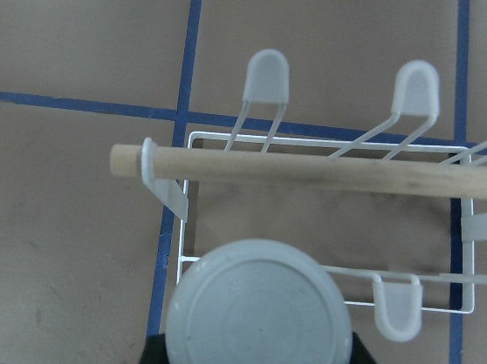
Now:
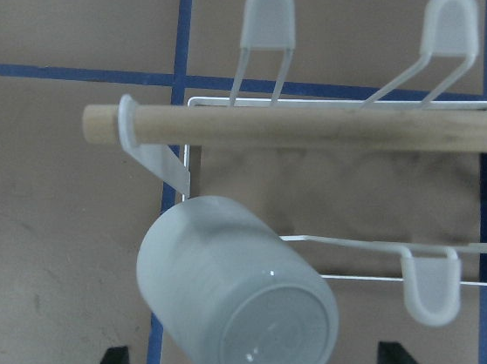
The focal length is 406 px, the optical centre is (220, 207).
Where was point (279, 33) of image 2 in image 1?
[275, 90]
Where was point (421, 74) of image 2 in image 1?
[399, 119]
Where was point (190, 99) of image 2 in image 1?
[191, 133]
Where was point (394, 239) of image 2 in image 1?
[373, 267]
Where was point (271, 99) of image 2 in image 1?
[267, 137]
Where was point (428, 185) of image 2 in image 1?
[404, 219]
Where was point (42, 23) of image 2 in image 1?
[57, 58]
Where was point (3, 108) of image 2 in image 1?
[17, 133]
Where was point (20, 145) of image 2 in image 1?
[31, 169]
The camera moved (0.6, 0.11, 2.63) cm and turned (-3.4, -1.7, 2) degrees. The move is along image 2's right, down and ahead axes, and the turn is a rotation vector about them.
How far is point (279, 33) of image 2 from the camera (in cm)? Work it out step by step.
Same point in image 1: (275, 90)
Lens distortion: small
Without the rotation = (275, 90) rotated by (3.4, 1.7, -2) degrees = (284, 61)
Disparity in y = 61 - 33 = 28 px
Pixels from centre = 61 - 207 = -146 px
Depth = (focal length * move down - pixels from centre * move ahead) / disparity = (406 * 0.11 - (-146) * 2.63) / 28 = (44.66 - (-383.98)) / 28 = 428.64 / 28 = 15.3 cm
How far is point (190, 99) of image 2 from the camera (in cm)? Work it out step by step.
Same point in image 1: (191, 133)
Lens distortion: small
Without the rotation = (191, 133) rotated by (3.4, 1.7, -2) degrees = (200, 109)
Disparity in x = 200 - 190 = 10 px
Pixels from centre = 200 - 220 = -20 px
Depth = (focal length * move right - pixels from centre * move ahead) / disparity = (406 * 0.6 - (-20) * 2.63) / 10 = (243.6 - (-52.6)) / 10 = 296.2 / 10 = 29.6 cm
